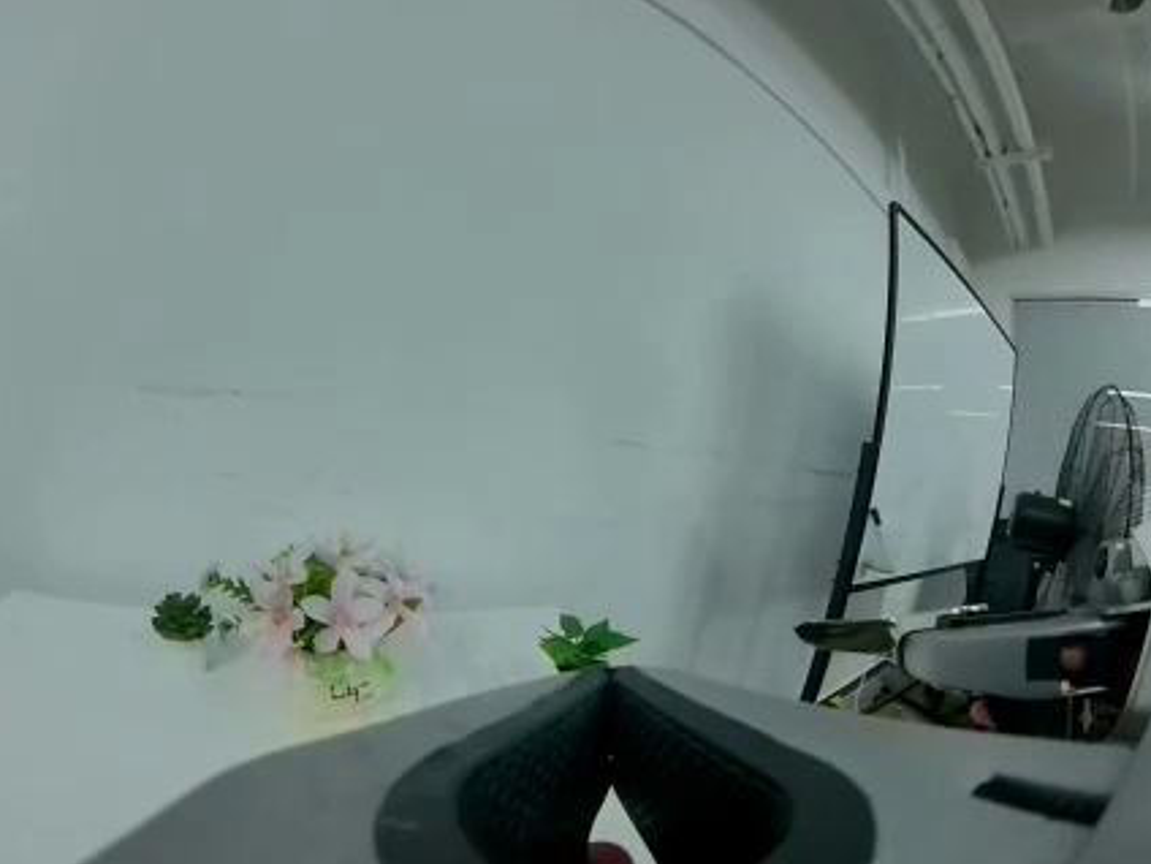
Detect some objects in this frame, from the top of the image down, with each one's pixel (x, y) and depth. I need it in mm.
1. whiteboard: [948, 376]; 964 mm
2. small green plant: [576, 645]; 458 mm

